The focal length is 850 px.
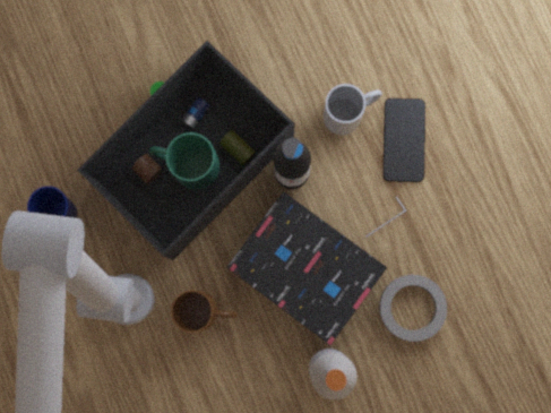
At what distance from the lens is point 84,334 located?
1450mm

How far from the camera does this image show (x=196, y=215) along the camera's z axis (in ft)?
4.818

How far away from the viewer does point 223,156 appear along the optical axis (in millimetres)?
1480

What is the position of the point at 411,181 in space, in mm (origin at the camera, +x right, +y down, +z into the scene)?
(233, -43, 1466)

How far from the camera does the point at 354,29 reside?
1507 millimetres

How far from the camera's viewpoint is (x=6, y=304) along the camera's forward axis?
1458 mm

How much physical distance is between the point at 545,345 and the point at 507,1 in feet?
1.970

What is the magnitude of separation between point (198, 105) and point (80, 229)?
57.9 centimetres

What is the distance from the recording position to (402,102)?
148.1 centimetres

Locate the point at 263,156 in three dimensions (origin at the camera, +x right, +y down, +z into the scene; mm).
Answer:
(-20, -81, 1371)

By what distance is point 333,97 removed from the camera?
1.454m

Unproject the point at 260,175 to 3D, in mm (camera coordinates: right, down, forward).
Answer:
(-26, -53, 1478)

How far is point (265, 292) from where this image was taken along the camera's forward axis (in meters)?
1.394

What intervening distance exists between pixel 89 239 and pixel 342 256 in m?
0.439

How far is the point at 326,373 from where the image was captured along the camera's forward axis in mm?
1245

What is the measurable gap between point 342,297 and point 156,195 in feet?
1.205
